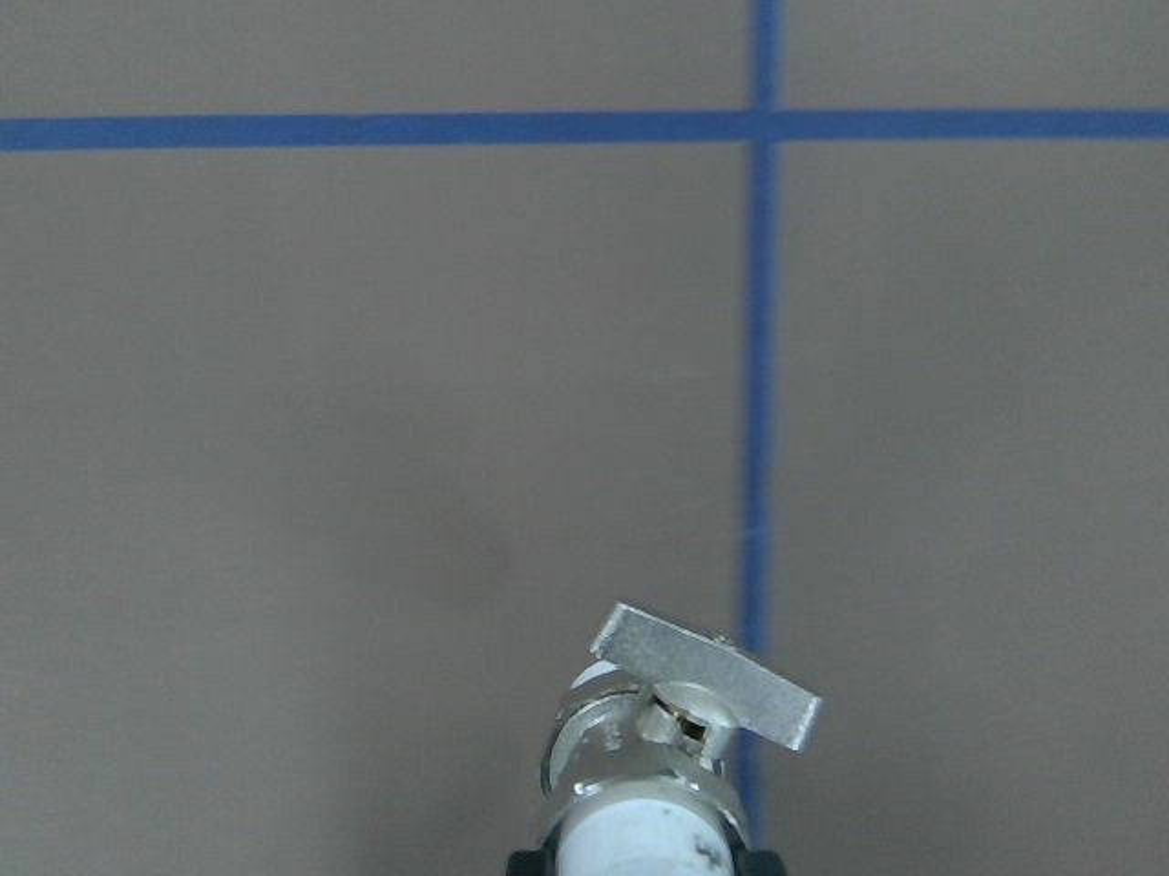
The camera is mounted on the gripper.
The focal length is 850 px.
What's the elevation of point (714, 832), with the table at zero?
137 millimeters.

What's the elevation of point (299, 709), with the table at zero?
0 millimeters.

